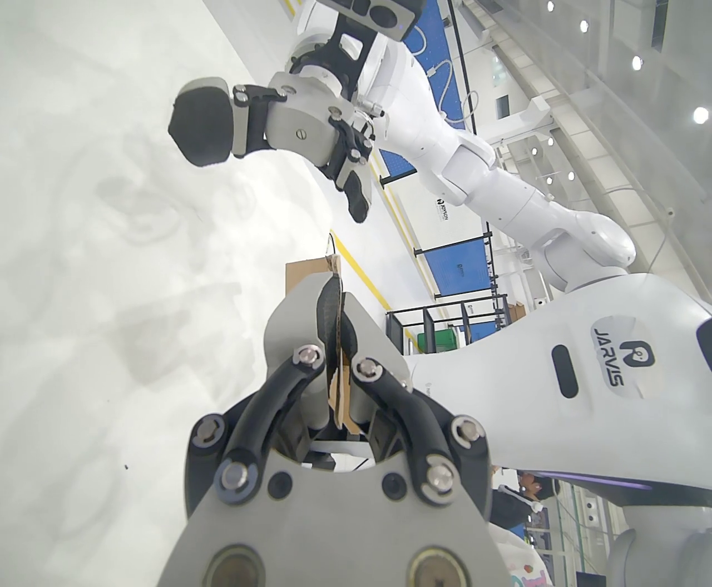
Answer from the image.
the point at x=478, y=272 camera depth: 151.1 in
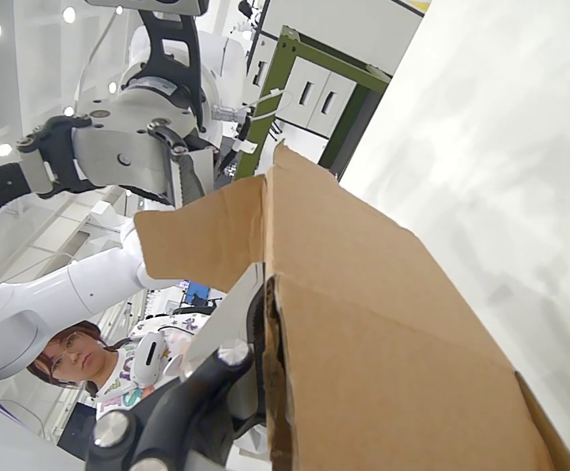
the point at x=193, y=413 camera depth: 2.7 in
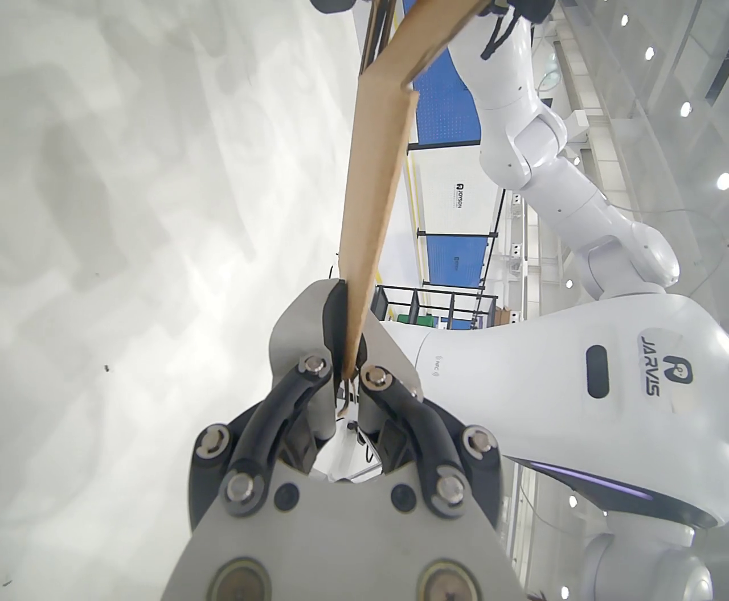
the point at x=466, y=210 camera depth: 137.2 in
